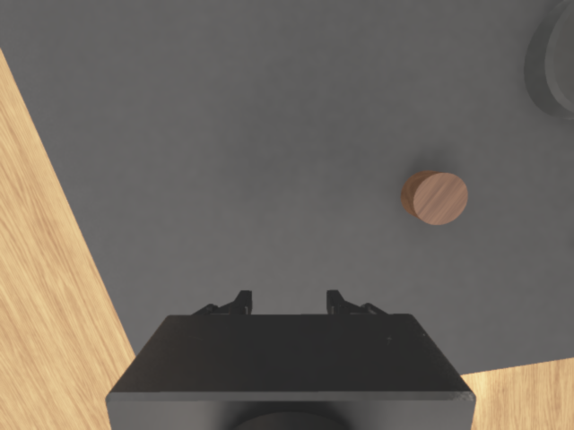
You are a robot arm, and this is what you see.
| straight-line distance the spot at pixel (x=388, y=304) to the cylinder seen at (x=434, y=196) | 11 centimeters |
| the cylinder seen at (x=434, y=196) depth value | 20 centimeters |
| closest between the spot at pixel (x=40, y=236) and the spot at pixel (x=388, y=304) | The spot at pixel (x=388, y=304) |
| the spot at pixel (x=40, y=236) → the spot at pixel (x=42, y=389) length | 79 centimeters |
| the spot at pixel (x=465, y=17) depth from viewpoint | 19 centimeters |
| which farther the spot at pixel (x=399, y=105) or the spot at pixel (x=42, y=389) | The spot at pixel (x=42, y=389) |
